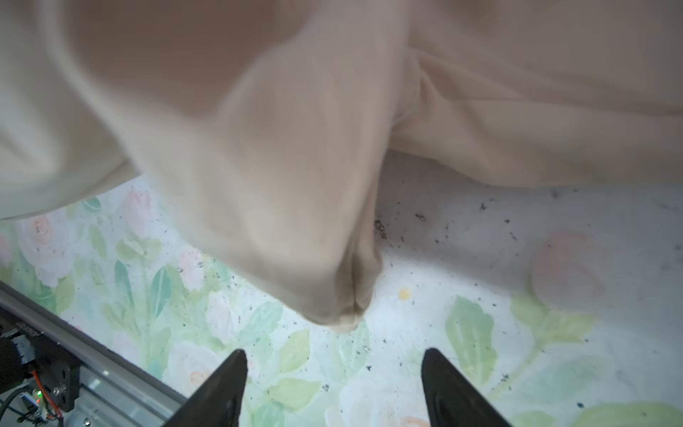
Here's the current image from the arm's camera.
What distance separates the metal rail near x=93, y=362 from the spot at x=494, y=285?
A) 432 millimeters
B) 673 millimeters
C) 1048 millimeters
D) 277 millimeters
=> A
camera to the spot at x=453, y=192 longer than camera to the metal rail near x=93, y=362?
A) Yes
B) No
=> B
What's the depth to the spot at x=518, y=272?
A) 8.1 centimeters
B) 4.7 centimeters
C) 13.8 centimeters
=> C
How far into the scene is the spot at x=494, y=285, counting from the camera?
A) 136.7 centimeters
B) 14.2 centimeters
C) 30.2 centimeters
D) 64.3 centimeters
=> B
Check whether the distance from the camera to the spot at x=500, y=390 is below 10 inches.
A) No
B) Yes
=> B
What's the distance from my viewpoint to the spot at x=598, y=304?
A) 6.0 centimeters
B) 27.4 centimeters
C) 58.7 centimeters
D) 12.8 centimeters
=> D
